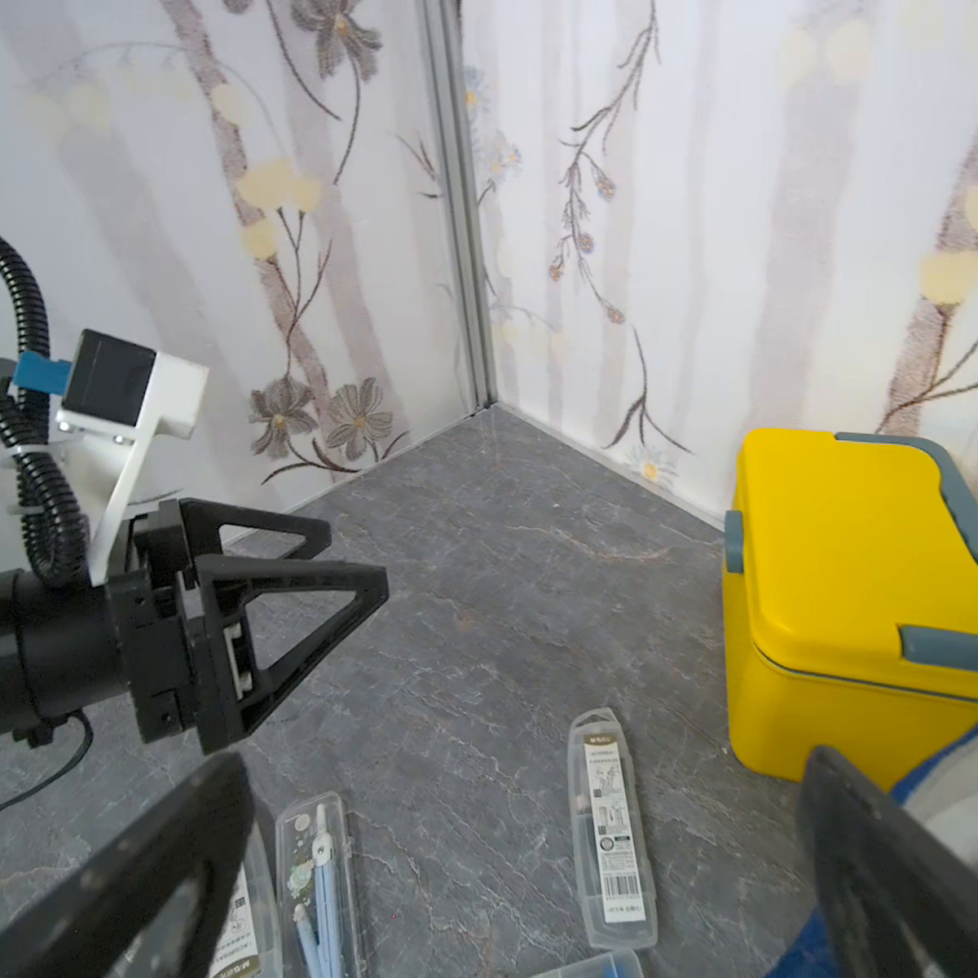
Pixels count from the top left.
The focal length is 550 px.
1. If a grasp were aimed at the exact centre of this view, on which side of the gripper would the yellow box @ (884,619) be, left or right?
(A) right (B) left
(A) right
2. To get the yellow box @ (884,619) out of the picture by the longest sideways route, do I slide it right or left?
(A) left (B) right
(A) left
